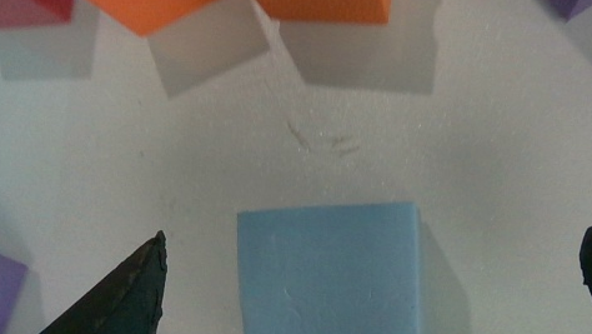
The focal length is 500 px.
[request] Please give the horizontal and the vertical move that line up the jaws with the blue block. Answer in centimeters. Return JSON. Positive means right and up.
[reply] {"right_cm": -0.2, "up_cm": -5.4}
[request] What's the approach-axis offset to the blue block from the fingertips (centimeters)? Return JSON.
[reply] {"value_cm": 3.0}
